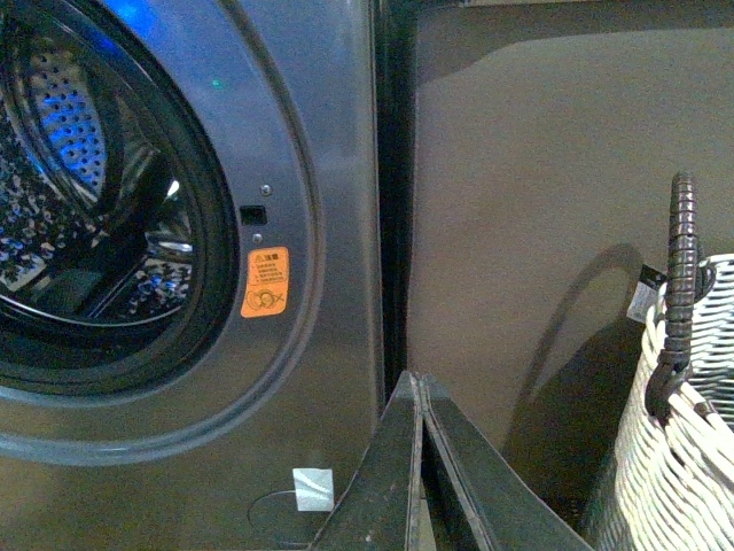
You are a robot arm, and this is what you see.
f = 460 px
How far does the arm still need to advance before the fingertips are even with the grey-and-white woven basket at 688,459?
2.7 inches
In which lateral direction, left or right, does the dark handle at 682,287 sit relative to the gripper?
right
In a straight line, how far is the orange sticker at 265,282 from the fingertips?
10.7 inches
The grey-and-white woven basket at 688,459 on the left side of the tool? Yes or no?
no
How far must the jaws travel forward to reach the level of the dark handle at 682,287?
4.5 inches
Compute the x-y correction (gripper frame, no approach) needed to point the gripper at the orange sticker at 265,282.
left: 3.5 inches; down: 4.3 inches
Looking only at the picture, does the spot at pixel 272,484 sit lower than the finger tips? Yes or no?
yes
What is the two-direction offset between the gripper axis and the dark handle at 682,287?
right: 5.8 inches; down: 1.7 inches
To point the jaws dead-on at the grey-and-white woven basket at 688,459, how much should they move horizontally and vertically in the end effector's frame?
right: 5.7 inches; down: 4.4 inches
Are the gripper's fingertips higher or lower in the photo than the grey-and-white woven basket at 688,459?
higher
